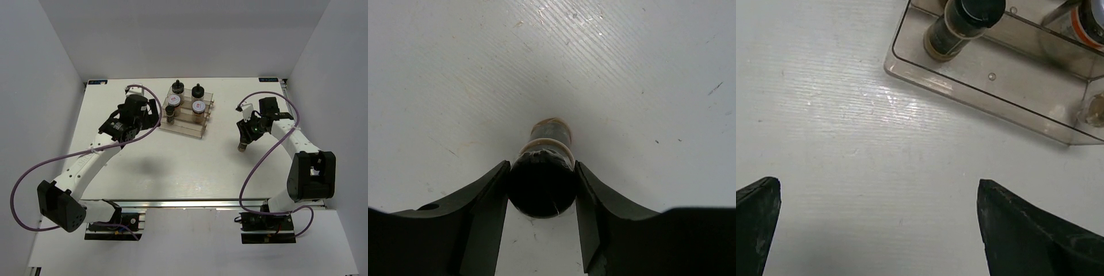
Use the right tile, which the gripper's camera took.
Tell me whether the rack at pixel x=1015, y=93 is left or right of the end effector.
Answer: right
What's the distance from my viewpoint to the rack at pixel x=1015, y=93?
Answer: 15.3 inches
